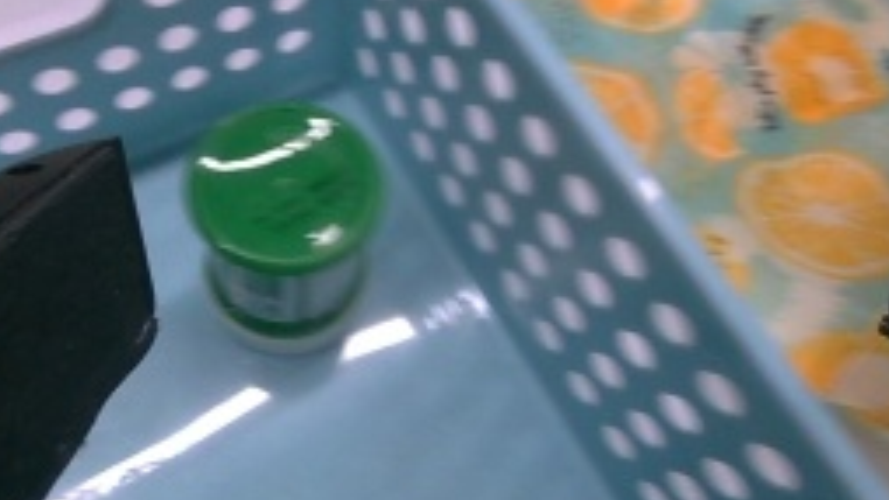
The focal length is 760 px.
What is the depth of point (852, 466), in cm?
12.1
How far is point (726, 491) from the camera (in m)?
0.15
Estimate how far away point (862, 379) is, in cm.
20.5
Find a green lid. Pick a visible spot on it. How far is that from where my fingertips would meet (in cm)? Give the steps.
Where the fingertips would meet: at (502, 205), depth ≈ 10.8 cm
Green lid: at (285, 225), depth ≈ 15.1 cm
Ahead = object depth − fingertip depth = 15.1 − 10.8 = 4.3 cm
Right of the fingertips ≈ -4.1 cm
Down from the fingertips ≈ 0.2 cm
Distance = √(ahead² + right² + down²) = √(4.3² + (-4.1)² + 0.2²) = 5.9 cm
